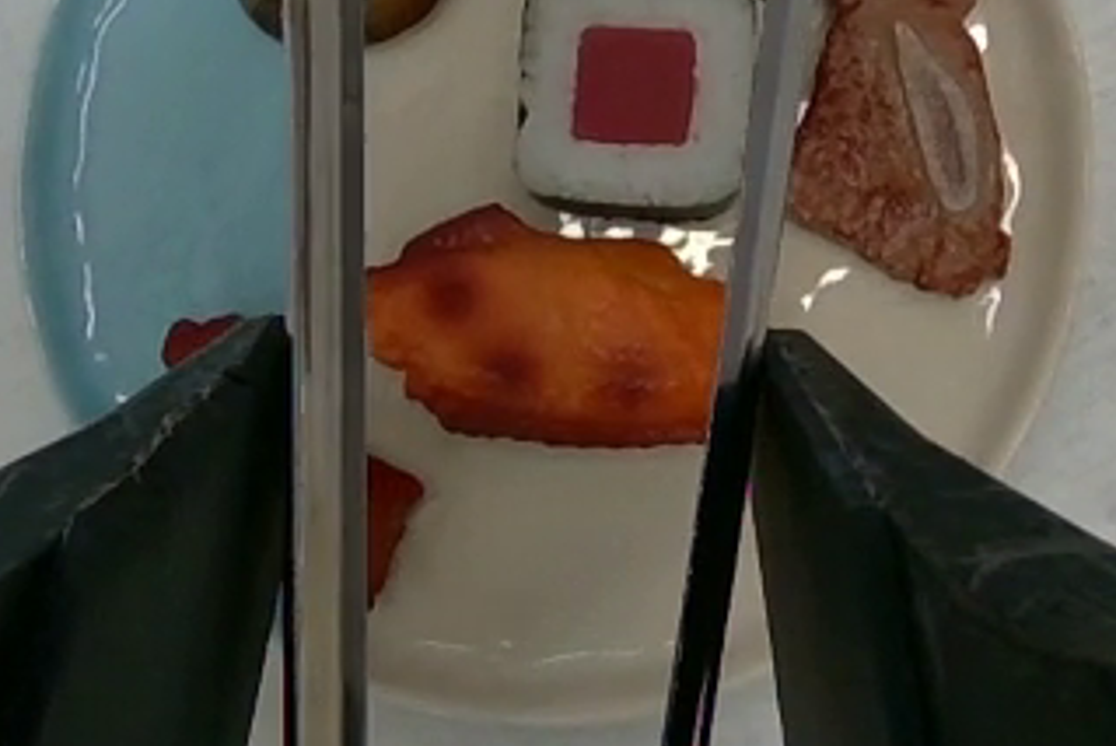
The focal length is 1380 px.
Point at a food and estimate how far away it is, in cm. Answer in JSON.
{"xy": [638, 89], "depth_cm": 24.2}
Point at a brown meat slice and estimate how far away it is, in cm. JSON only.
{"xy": [907, 85], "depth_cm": 25.1}
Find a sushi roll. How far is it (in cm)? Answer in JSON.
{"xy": [638, 190], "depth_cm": 24.0}
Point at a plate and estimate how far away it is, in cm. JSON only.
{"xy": [127, 159], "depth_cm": 28.1}
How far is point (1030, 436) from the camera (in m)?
0.258
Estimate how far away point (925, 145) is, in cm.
24.9
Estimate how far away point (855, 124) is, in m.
0.252
